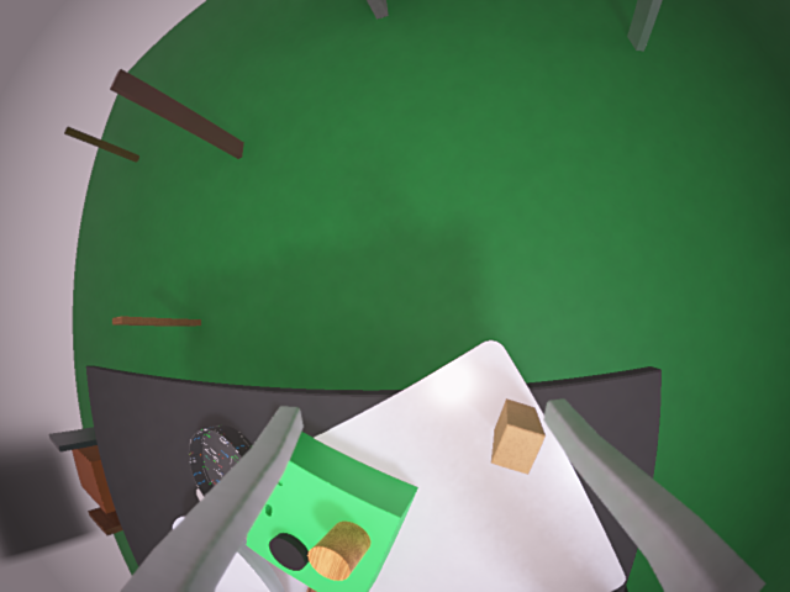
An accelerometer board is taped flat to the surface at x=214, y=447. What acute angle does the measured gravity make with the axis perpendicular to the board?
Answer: around 0 degrees
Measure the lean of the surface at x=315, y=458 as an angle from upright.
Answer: around 0 degrees
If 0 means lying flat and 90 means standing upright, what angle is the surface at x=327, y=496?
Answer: around 0 degrees
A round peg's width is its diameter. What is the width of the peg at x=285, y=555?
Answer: around 47 mm
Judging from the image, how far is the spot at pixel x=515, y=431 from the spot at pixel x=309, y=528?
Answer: around 231 mm
